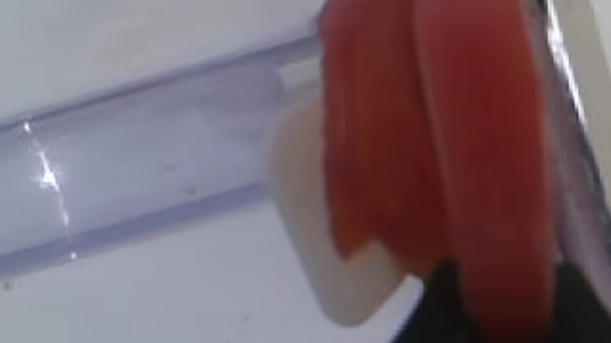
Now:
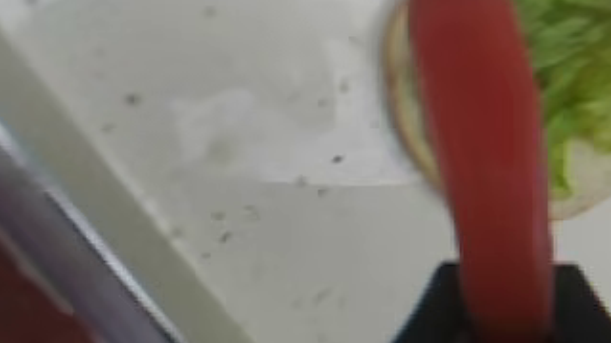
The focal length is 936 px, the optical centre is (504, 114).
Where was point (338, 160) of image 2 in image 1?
out of view
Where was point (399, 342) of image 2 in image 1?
on the gripper
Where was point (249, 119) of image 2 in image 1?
out of view
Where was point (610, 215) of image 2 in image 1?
out of view
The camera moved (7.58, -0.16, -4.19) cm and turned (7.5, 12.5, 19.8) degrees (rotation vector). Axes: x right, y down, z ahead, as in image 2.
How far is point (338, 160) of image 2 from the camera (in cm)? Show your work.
Same point in image 1: out of view, so can't triangulate
Depth by eye ≈ 26.0 cm
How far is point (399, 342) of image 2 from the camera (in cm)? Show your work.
Same point in image 1: it moves with the camera, so can't triangulate
Depth by eye ≈ 9.6 cm
